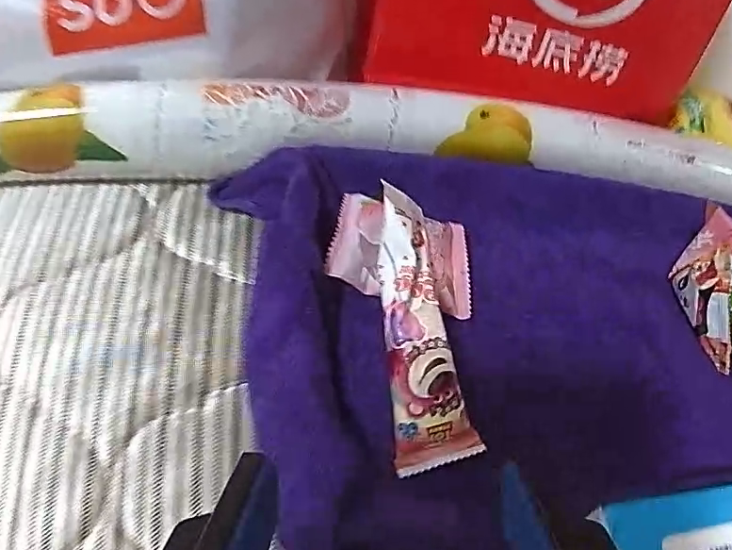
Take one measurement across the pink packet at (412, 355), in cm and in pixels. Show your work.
Physical size ≈ 10.1 cm
Endpoints: (380, 232), (441, 463)
Size in pixels = √((441 − 380)² + (463 − 232)²) = 239 px
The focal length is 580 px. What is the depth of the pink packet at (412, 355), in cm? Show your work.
Depth = focal length × physical size / size in pixels = 580 × 10.1 / 239 = 24.5 cm
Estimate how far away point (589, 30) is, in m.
0.307
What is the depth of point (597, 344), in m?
0.296
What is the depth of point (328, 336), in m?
0.241
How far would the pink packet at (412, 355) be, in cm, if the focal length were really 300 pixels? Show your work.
Depth = focal length × physical size / size in pixels = 300 × 10.1 / 239 = 12.7 cm
